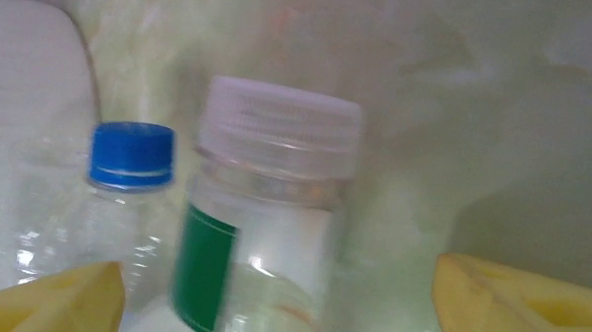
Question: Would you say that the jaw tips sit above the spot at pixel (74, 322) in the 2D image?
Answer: Yes.

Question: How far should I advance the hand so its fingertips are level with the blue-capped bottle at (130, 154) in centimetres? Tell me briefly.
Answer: 4.9 centimeters.

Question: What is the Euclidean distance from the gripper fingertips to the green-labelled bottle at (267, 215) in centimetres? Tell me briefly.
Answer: Around 1.6 centimeters to the green-labelled bottle at (267, 215).

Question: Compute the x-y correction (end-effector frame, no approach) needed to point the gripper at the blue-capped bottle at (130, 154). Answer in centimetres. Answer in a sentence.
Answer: Move 5.0 centimeters left and 0.6 centimeters up to align with the blue-capped bottle at (130, 154).

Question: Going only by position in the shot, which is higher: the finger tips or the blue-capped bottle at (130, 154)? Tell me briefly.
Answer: In the shot, the blue-capped bottle at (130, 154) appears higher than the finger tips.

